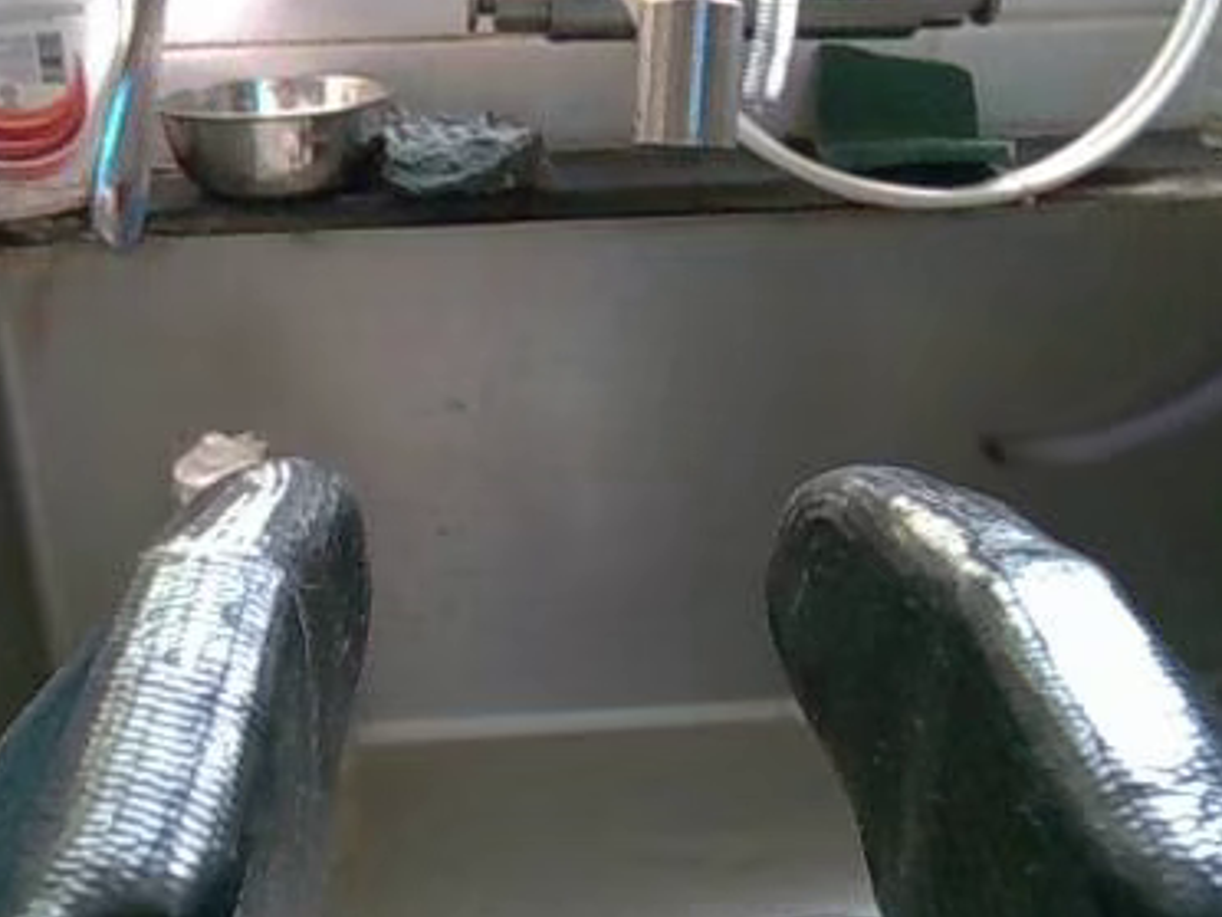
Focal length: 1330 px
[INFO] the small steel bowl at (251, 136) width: 7.3cm
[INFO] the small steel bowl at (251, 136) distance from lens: 45.2cm
